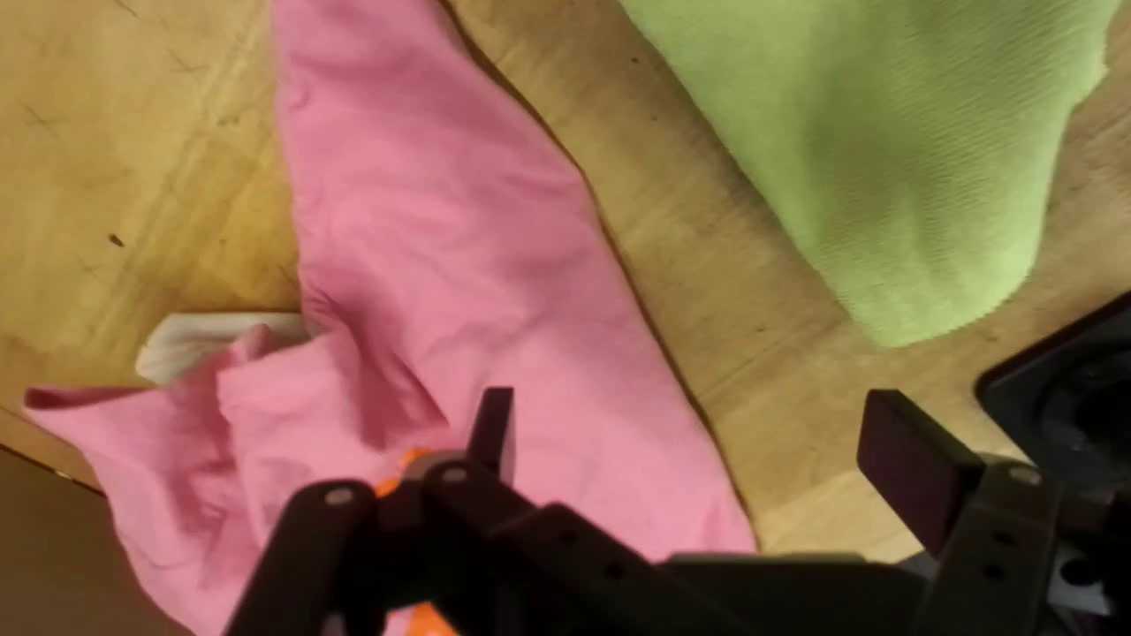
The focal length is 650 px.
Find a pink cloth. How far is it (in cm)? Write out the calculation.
Location: (496, 265)
Edges: (99, 481), (603, 231)
Apparent size = √((603 - 99)² + (481 - 231)²) = 563 px
True size ≈ 20.7 cm
Depth = focal length × true size / apparent size = 650 × 20.7 / 563 = 23.9 cm
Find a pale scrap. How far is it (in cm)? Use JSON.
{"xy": [189, 345], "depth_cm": 29.6}
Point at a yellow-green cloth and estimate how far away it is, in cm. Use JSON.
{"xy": [909, 140], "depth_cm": 20.2}
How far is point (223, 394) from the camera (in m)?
0.240
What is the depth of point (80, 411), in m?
0.221
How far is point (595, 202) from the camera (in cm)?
25.2
